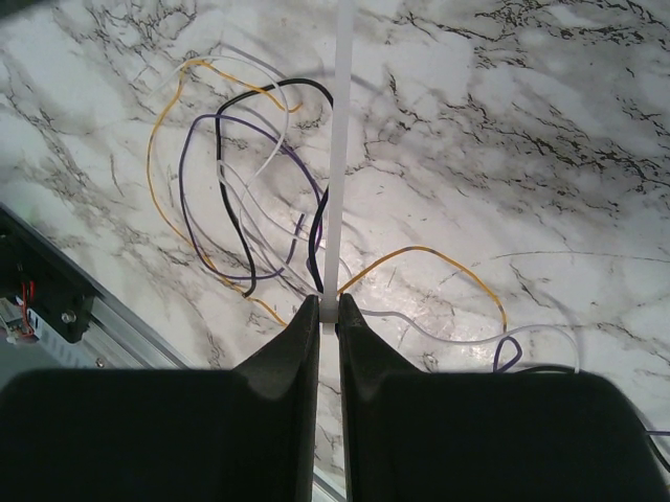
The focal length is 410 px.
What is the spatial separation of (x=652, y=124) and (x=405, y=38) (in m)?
0.113

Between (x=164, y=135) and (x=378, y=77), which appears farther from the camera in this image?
(x=164, y=135)

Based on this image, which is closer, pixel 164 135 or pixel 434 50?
pixel 434 50

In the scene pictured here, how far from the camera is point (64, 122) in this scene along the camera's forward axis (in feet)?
1.020

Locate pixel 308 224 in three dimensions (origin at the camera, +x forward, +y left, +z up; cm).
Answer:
(24.6, 1.7, 1.7)

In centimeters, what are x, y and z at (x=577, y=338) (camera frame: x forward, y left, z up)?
(20.1, -11.8, -4.2)

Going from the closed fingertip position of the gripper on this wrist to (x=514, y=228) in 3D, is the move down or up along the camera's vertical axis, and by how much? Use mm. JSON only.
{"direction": "up", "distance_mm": 30}

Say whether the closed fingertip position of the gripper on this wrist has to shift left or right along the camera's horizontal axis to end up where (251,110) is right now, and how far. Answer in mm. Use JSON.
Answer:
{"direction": "left", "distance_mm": 44}

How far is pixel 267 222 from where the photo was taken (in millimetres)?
257

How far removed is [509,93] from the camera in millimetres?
185

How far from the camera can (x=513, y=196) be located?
0.196 meters

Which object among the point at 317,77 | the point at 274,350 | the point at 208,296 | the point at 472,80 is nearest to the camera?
the point at 274,350

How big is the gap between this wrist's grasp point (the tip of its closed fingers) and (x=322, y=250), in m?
0.100

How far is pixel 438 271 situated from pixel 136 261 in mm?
232

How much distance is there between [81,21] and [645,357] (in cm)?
39.0

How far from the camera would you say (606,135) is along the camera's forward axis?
0.571ft

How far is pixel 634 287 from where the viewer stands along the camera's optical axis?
18.5 centimetres

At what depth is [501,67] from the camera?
0.601ft

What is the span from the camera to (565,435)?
0.030 m

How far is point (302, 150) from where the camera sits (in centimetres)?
23.4

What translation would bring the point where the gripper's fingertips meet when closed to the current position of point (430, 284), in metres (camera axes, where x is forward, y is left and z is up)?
(0.076, -0.057, 0.001)

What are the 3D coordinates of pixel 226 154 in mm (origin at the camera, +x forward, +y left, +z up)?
(256, 69, 62)

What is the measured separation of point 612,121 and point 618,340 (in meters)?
0.101

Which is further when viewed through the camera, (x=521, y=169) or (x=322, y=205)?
(x=322, y=205)

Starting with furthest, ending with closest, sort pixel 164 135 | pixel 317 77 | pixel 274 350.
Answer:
1. pixel 164 135
2. pixel 317 77
3. pixel 274 350

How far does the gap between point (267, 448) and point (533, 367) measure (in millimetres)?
203

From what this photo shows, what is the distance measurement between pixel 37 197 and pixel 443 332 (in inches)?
13.86
